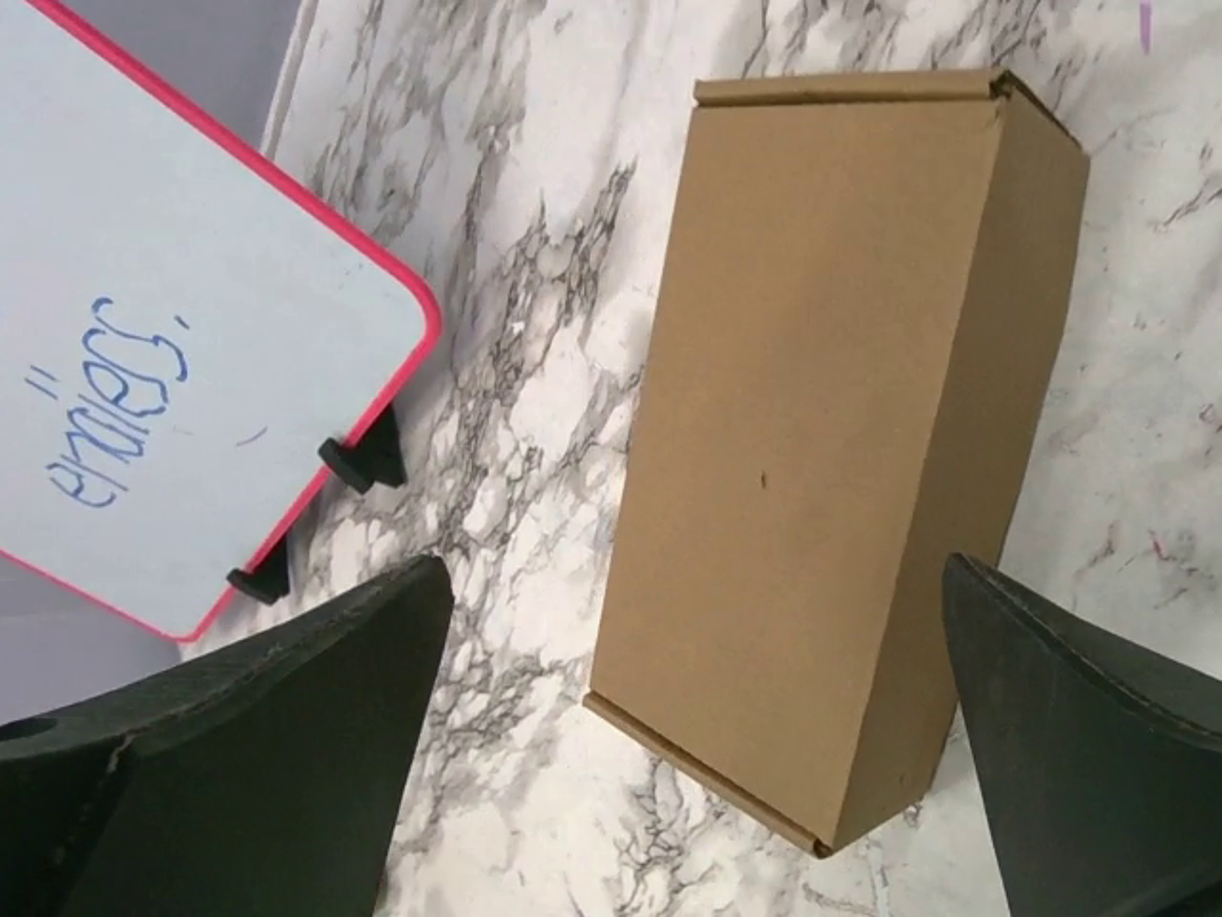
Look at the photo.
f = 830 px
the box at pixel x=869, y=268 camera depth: 189 mm
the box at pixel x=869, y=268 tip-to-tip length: 179 mm
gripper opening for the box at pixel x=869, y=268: 105 mm
